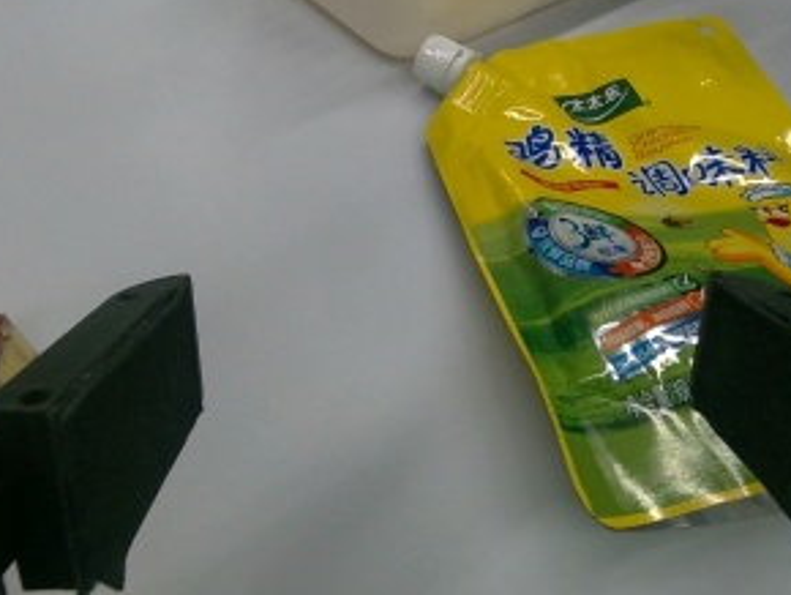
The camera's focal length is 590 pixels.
Q1. I'm wondering whether the white screw cap at (x=443, y=61) is less wide than 9 mm. (Y/N)
A1. N

Q2. depth from camera for the white screw cap at (x=443, y=61)
A2. 234 mm

